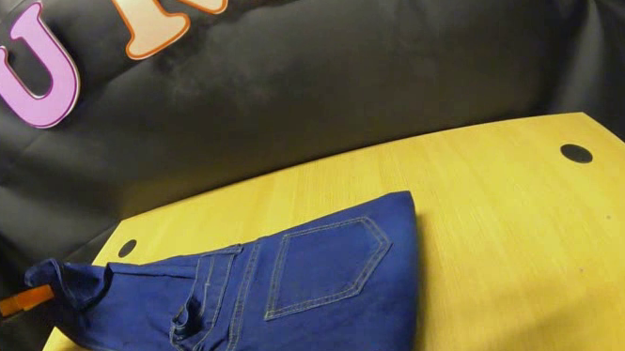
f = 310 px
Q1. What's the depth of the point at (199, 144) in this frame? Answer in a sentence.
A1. Measured from the camera, the point at (199, 144) is 21.4 in away.

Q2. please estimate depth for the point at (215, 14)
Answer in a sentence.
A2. The estimated depth of the point at (215, 14) from the camera is 15.8 in.

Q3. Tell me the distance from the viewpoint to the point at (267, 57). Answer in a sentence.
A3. The z-distance from the camera to the point at (267, 57) is 17.4 in.

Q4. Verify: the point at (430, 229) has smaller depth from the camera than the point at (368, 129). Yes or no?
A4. Yes.

